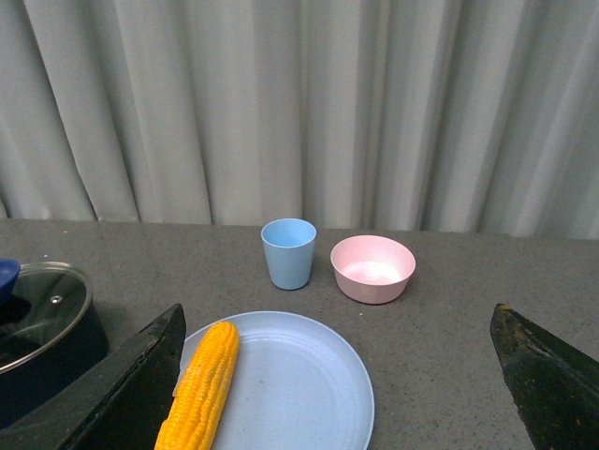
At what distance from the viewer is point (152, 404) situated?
82mm

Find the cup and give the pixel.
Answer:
[287, 251]

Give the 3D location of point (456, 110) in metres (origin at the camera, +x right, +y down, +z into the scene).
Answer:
(0.255, -0.195, 0.606)

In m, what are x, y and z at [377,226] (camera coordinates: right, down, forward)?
(0.151, -0.006, 0.727)

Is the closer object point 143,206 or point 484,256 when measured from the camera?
point 484,256

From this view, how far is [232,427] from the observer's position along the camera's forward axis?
355 millimetres

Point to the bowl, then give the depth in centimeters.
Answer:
(372,267), 57.6 centimeters

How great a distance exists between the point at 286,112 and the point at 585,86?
438 millimetres

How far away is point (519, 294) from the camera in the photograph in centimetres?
52.8

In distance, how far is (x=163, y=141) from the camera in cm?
61.5

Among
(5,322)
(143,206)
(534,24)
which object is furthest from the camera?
(143,206)

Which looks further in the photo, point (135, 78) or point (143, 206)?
point (143, 206)

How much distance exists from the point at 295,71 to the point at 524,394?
560 mm

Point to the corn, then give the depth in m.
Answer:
(201,384), 0.345 m

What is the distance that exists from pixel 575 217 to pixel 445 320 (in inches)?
14.69

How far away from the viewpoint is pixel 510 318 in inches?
3.64

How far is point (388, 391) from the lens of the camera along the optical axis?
39.6cm

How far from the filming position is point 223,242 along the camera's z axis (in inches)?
25.88

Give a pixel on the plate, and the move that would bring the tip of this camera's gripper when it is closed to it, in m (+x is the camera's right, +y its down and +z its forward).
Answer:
(290,384), offset (-0.018, 0.143, 0.296)

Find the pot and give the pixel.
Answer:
(37, 337)

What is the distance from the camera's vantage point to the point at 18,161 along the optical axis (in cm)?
67.4

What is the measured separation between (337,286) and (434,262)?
0.174m
